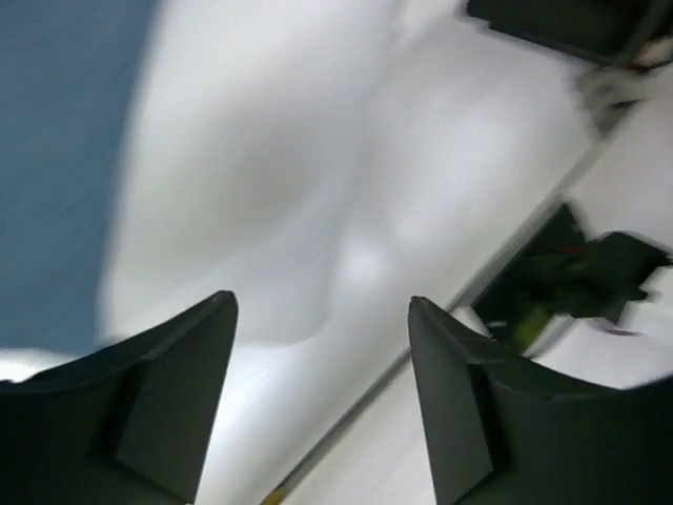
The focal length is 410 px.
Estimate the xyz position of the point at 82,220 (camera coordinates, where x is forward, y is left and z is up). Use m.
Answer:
(0.344, 0.213, 0.030)

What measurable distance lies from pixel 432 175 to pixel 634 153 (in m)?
0.318

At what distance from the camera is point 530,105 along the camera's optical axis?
0.488 m

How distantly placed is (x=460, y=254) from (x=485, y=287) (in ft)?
0.183

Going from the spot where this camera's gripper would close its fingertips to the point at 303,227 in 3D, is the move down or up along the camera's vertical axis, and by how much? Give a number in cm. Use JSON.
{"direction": "up", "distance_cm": 4.5}

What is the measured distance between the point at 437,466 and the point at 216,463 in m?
0.367

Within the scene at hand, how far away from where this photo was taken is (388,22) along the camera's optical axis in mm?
418

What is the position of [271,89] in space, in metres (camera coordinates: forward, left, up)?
(0.387, 0.061, 0.156)

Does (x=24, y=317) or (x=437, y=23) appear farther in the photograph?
(x=437, y=23)

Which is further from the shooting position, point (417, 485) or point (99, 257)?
point (417, 485)

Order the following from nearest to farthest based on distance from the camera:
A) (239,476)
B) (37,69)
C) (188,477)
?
1. (188,477)
2. (37,69)
3. (239,476)

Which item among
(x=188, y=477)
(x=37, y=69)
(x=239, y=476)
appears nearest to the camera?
(x=188, y=477)

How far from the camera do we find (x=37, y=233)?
1.091 ft

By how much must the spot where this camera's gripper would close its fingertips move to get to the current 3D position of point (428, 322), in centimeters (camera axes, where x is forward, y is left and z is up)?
(-3.3, -3.2, -0.2)

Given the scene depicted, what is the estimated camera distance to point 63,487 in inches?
2.44

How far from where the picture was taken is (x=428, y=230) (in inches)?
18.00

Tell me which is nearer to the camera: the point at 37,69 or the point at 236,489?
the point at 37,69

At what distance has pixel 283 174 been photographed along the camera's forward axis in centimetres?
39.8

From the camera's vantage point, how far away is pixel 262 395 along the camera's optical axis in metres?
0.414

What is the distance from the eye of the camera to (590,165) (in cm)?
52.9

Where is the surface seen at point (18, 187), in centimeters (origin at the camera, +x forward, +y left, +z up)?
(32.5, 25.3, 5.5)

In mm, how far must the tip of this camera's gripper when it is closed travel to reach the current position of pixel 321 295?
275

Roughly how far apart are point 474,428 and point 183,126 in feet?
1.185

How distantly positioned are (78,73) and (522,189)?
46.9cm

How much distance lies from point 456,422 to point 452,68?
17.46 inches

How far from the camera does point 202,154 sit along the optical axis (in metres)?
0.372

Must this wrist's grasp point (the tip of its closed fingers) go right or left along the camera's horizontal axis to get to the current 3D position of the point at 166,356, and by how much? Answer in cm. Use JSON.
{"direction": "left", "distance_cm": 3.1}
